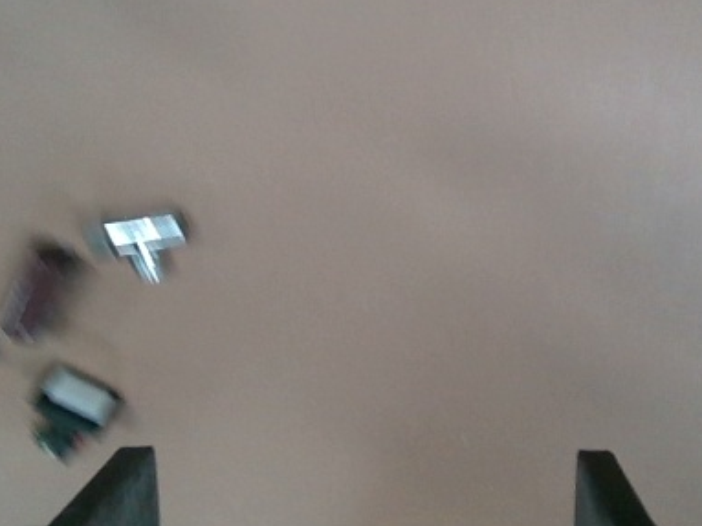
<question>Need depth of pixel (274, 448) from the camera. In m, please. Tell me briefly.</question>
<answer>The camera is separated from pixel (274, 448) by 0.524 m.</answer>
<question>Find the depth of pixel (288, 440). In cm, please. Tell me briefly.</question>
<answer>Looking through the camera, pixel (288, 440) is about 52.0 cm away.</answer>
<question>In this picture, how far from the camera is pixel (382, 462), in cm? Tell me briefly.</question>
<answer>Pixel (382, 462) appears at a camera distance of 52.3 cm.</answer>
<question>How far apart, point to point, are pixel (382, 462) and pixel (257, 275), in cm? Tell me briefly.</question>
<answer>As the crow flies, pixel (382, 462) to pixel (257, 275) is 16.8 cm.</answer>
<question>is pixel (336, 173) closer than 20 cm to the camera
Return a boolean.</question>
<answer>False</answer>
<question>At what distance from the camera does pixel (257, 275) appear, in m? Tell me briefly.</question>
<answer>From the lens, pixel (257, 275) is about 0.473 m away.</answer>
